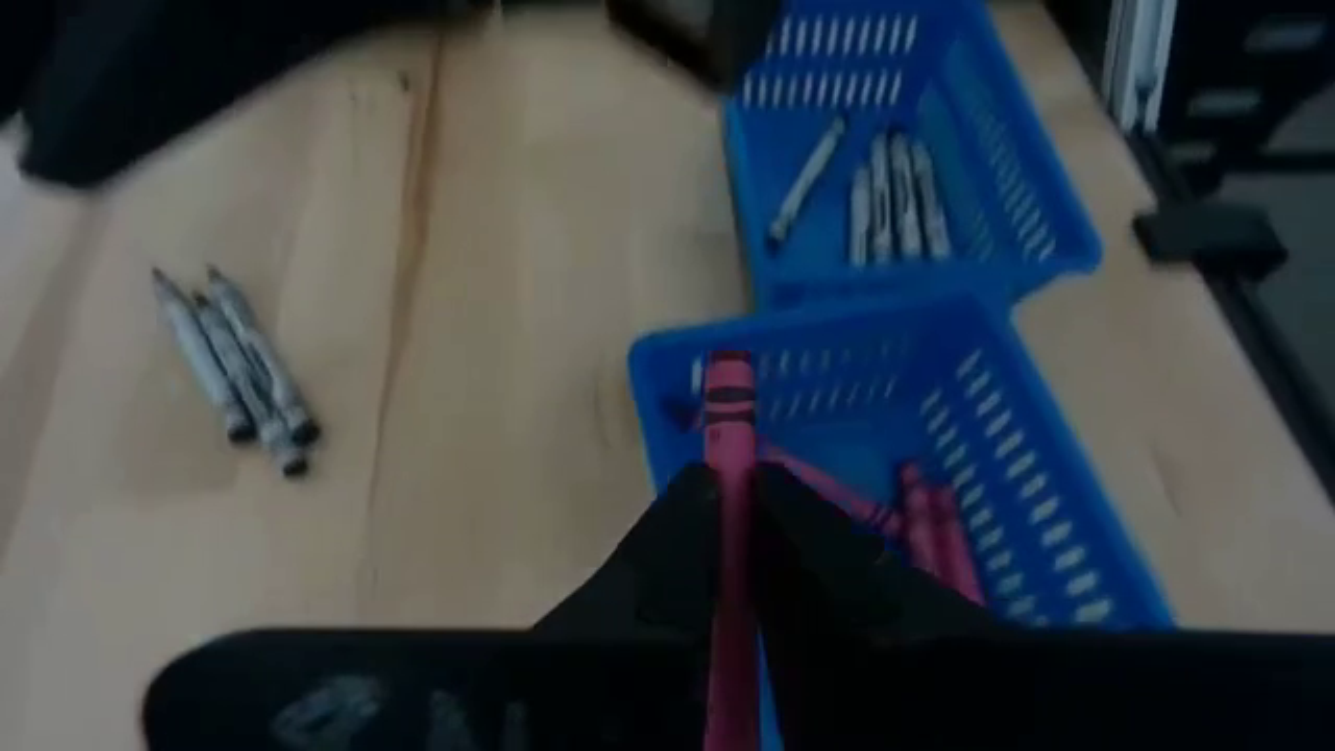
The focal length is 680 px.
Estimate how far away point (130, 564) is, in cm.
21.7
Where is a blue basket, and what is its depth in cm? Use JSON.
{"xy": [897, 63], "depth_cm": 30.6}
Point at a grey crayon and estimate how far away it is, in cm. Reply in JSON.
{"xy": [178, 313], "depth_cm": 25.7}
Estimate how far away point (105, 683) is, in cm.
20.0
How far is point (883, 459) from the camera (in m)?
0.239
